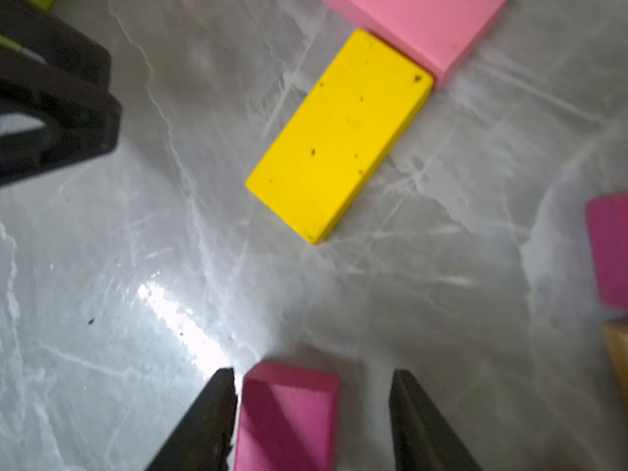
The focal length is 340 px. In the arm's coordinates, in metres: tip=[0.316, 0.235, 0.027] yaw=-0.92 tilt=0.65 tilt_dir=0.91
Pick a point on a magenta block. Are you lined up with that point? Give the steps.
Magenta block: at (287, 422)
Where the gripper would land, going straight down: (317, 383)
Offset right in the picture ≈ -0.008 m
Offset up in the picture ≈ -0.009 m
Picture right, in the arm's axes = (cos(yaw), sin(yaw)) = (cos(-0.92), sin(-0.92)) = (0.606, -0.796)
Picture up, in the arm's axes = (-sin(yaw), cos(yaw)) = (0.796, 0.606)
Move = offset right * picture right + offset up * picture up = -0.008 * (0.606, -0.796) + (-0.009) * (0.796, 0.606) = (-0.012, 0.001) m
New position = tip + move = (0.316, 0.235) + (-0.012, 0.001) = (0.304, 0.236) m
Length of the move = sqrt((-0.012)^2 + 0.001^2) = 0.012 m
Lined up (within 0.02 m)? 0.012 < 0.02, so yes
